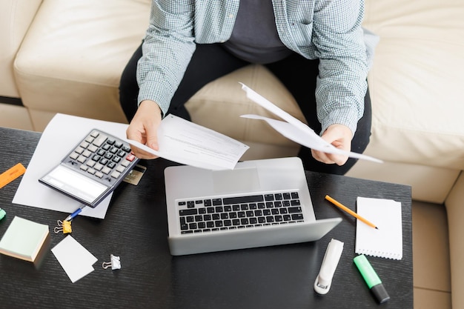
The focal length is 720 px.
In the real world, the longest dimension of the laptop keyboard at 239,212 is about 0.25 m.
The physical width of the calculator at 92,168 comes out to 0.13 m.
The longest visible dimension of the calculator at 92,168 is 0.19 m.
